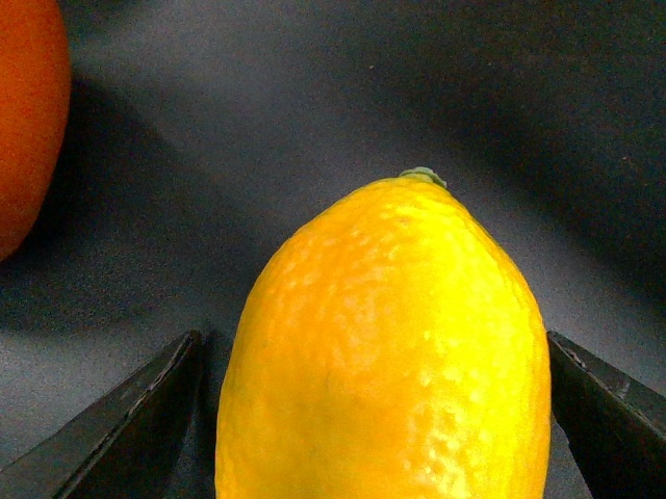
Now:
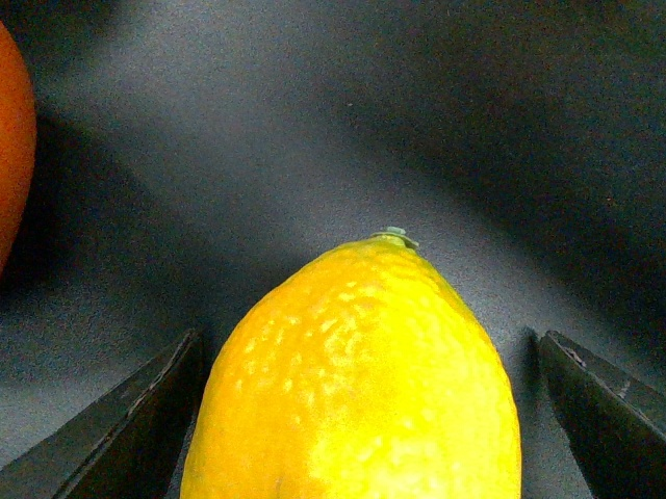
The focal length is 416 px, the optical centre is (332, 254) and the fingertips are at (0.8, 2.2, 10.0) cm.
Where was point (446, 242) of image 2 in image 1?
[471, 204]
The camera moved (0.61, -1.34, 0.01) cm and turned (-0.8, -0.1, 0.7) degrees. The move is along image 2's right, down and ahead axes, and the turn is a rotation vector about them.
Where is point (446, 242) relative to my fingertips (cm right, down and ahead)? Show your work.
Same point in image 1: (471, 204)
Lens distortion: small
Corrected for the turn = (471, 204) rotated by (0.8, 0.1, -0.7) degrees = (471, 196)
Parallax in y = 196 - 242 = -46 px
Pixels from centre = 196 - 254 = -58 px
Depth = (focal length * move down - pixels from centre * move ahead) / parallax = (416 * (-1.34) - (-58) * 0.01) / (-46) = (-557.44 - (-0.58)) / (-46) = -556.86 / (-46) = 12.1 cm
Right of the camera = (x - centre x) * depth / focal length = (446 - 332) * 12.1 / 416 = 3.3 cm
Down from the camera = (y - centre y) * depth / focal length = (242 - 254) * 12.1 / 416 = -0.3 cm
From the fingertips = (right, down, depth) - fingertips = (3.3, -0.3, 12.1) - (0.8, 2.2, 10.0) = (2.5, -2.5, 2.1) cm
If I closed now, would that point be between the fingertips? no
